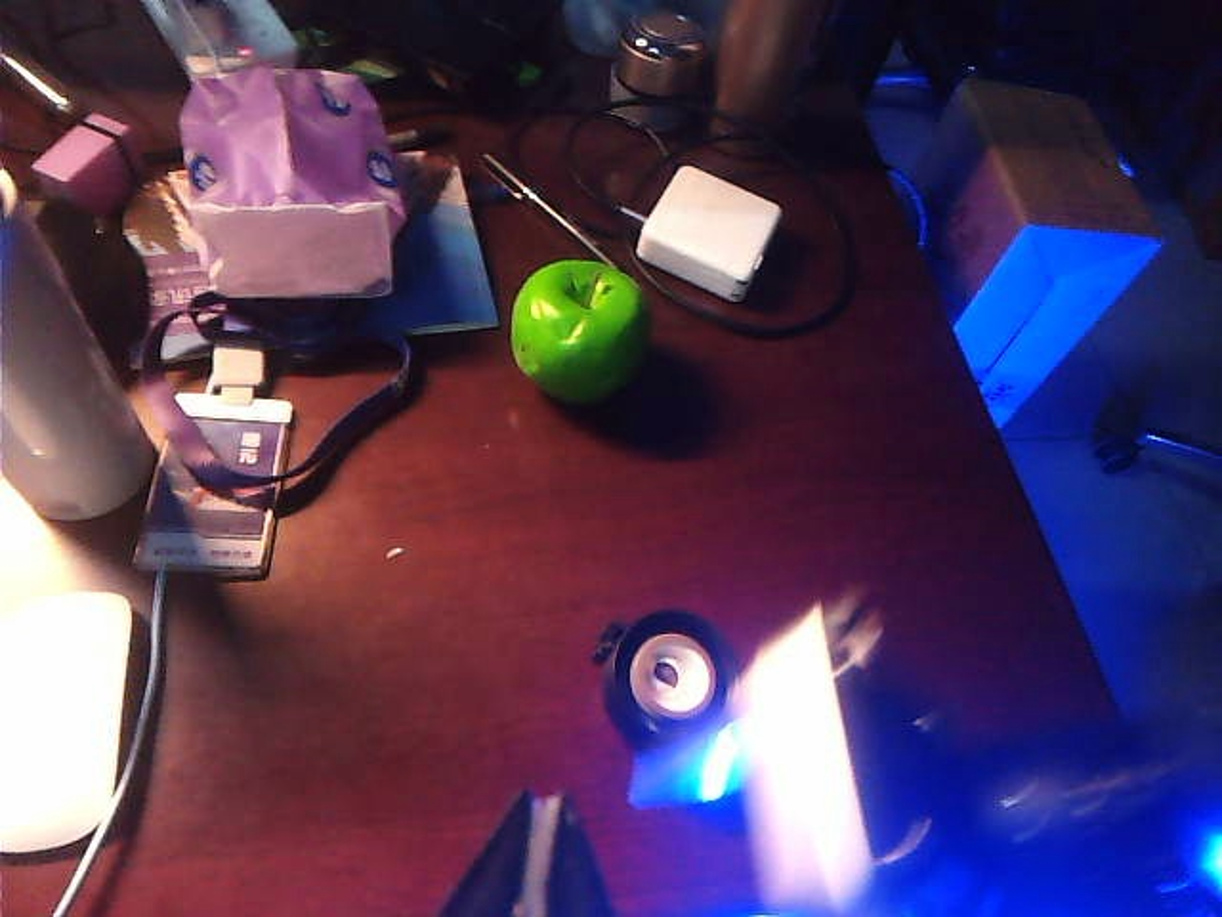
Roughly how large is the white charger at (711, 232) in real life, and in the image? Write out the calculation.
Real span ≈ 7.9 cm
Edge pixels: (655, 207), (762, 256)
Span in pixels = √((762 - 655)² + (256 - 207)²) = 118 px
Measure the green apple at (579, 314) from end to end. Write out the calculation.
Real span ≈ 8.0 cm
Edge pixels: (579, 260), (579, 402)
Span in pixels = 402 - 260 = 142 px
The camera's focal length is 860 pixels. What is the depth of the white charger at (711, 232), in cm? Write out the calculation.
Depth = focal length · real span / span in pixels = 860 · 7.9 / 118 = 57.6 cm
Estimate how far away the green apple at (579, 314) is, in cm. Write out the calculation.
Depth = focal length · real span / span in pixels = 860 · 8.0 / 142 = 48.5 cm
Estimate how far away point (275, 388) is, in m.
0.494
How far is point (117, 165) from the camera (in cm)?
53.0
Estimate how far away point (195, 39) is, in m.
0.590
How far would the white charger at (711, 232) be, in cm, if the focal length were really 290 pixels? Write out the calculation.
Depth = focal length · real span / span in pixels = 290 · 7.9 / 118 = 19.4 cm
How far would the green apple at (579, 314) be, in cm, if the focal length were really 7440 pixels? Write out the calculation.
Depth = focal length · real span / span in pixels = 7440 · 8.0 / 142 = 419.2 cm
